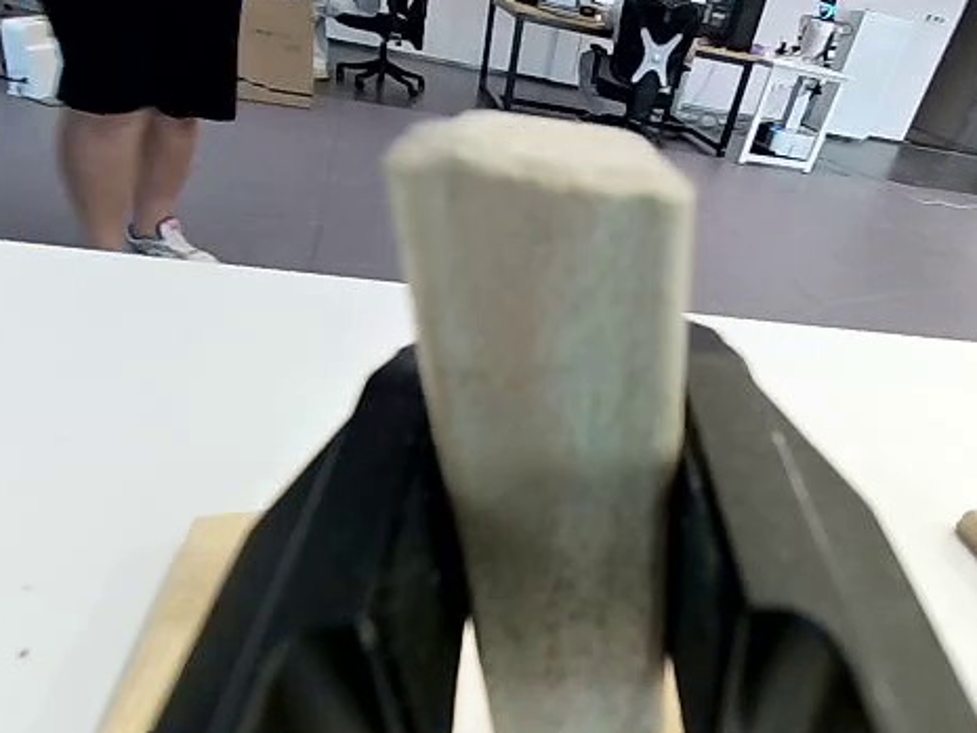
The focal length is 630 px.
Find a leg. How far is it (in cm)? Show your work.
Position in the image: (547, 404)
Edge pixels: (435, 446), (681, 446)
Span in the image = 681 − 435 = 246 px
Real span ≈ 2.4 cm
Depth = focal length × real span / span in the image = 630 × 2.4 / 246 = 6.1 cm
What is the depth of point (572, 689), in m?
0.076
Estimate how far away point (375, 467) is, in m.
0.060
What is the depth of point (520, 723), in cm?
7.8
